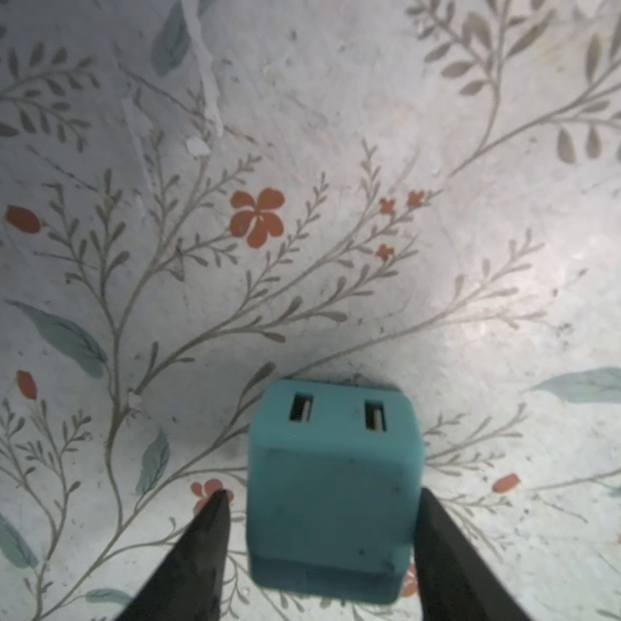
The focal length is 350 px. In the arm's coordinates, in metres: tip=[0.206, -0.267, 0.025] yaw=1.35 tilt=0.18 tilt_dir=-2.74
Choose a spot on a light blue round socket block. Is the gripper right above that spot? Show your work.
Light blue round socket block: pixel (335, 477)
Going straight down, the gripper lands at: (317, 512)
Error right in the image ≈ 0.006 m
Error up in the image ≈ 0.021 m
Image right, in the arm's axes = (cos(yaw), sin(yaw)) = (cos(1.35), sin(1.35)) = (0.219, 0.976)
Image up, in the arm's axes = (-sin(yaw), cos(yaw)) = (-0.976, 0.219)
Move = error right × image right + error up × image up = 0.006 × (0.219, 0.976) + 0.021 × (-0.976, 0.219) = (-0.019, 0.010) m
Goal = tip + move = (0.206, -0.267) + (-0.019, 0.010) = (0.187, -0.257) m
Length of the move = √((-0.019)² + 0.010²) = 0.021 m
Lined up (within 0.02 m)? 0.021 ≥ 0.02, so no
